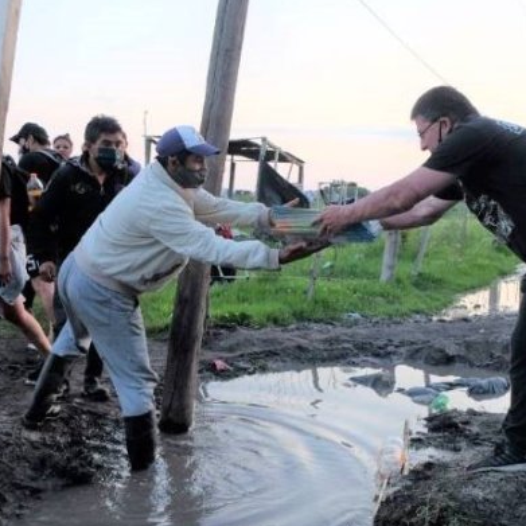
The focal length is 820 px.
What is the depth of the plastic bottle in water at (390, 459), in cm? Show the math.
Edges: (394, 438), (386, 479)
Actual span: about 26.7 cm
Span in the image = sqrt((394 - 386)^2 + (479 - 438)^2) = 42 px
Distance from the camera = focal length * actual span / span in the image = 820 * 26.7 / 42 = 521.3 cm
